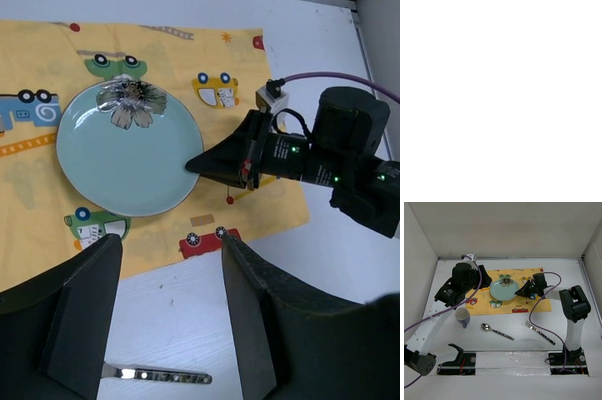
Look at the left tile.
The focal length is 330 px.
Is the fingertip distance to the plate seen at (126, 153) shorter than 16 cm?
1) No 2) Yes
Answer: 1
